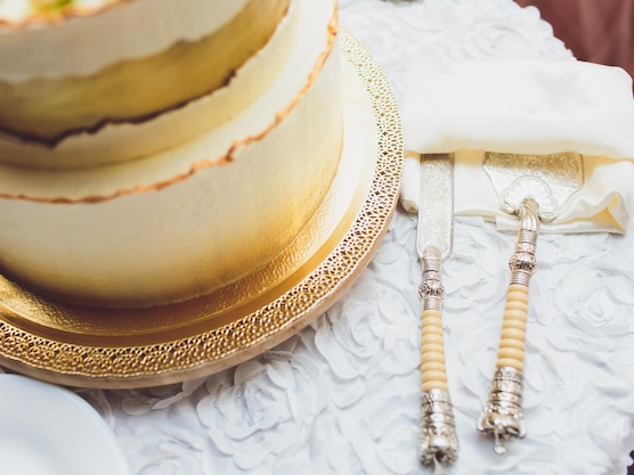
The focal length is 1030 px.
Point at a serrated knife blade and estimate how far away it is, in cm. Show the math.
Pixel: (436, 204)
Endpoints: (437, 154), (440, 256)
Size in pixels = sqrt((440 - 437)^2 + (256 - 154)^2) = 102 px
Real size: about 7.2 cm
Distance from the camera = focal length * real size / size in pixels = 1030 * 7.2 / 102 = 72.7 cm
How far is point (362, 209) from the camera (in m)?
0.704
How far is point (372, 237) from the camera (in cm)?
68.7
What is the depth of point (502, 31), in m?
0.842
